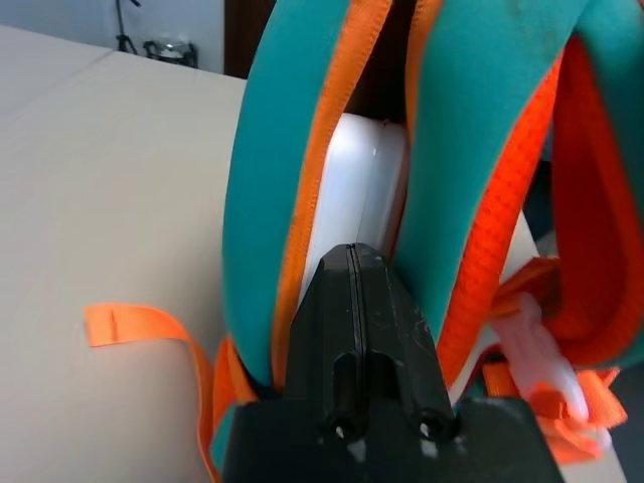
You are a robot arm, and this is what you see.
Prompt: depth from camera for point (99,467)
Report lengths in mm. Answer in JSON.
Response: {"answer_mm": 209}

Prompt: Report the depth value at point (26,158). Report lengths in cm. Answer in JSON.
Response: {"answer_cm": 38.2}

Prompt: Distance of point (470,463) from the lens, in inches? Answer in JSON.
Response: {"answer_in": 2.4}

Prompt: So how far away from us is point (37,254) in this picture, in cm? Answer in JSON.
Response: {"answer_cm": 30.2}

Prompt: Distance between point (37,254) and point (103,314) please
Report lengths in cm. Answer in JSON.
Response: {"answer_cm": 8.3}

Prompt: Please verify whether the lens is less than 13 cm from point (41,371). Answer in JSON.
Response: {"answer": false}

